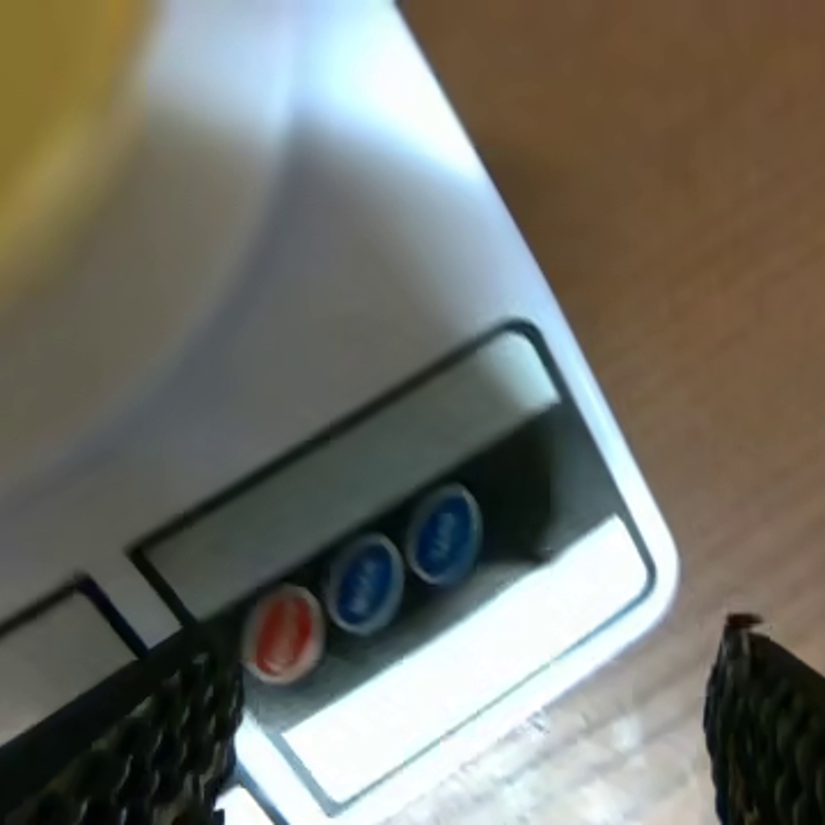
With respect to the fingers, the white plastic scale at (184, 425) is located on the left.
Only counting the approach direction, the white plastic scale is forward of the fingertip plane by 22 mm.
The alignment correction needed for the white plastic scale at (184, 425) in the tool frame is 41 mm left and 25 mm up.
